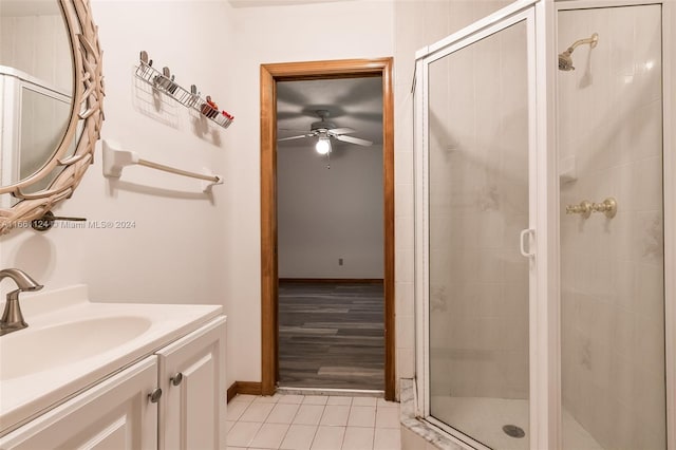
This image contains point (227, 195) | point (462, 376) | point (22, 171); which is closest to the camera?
point (22, 171)

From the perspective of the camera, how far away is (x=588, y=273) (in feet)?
4.88

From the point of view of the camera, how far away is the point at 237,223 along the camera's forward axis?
8.04 ft

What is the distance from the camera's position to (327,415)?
2.18m

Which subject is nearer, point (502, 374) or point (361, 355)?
point (502, 374)

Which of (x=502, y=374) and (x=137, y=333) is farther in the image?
(x=502, y=374)

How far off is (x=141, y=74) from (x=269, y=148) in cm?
96

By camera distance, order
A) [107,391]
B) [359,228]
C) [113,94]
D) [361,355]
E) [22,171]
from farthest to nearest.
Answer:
[359,228] → [361,355] → [113,94] → [22,171] → [107,391]

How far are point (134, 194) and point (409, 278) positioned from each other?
4.85 feet

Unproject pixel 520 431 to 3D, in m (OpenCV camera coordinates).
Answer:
(0.65, 0.74, 1.41)

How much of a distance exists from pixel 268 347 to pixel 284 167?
4.76 meters

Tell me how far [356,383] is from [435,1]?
7.84 feet

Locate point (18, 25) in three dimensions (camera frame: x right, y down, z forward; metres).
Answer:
(-0.82, -0.51, 1.01)

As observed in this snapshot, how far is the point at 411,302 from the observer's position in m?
2.28

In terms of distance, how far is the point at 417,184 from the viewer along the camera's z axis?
188cm

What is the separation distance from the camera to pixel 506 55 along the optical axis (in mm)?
1448

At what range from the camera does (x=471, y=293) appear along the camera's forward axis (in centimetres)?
172

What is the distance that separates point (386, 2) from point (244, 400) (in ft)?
8.34

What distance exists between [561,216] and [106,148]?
5.19 ft

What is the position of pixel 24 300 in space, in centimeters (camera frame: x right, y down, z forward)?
(-83, 20, 104)

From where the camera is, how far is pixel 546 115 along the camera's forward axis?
1.28 metres

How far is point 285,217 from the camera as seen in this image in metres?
6.84

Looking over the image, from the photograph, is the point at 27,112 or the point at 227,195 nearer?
the point at 27,112
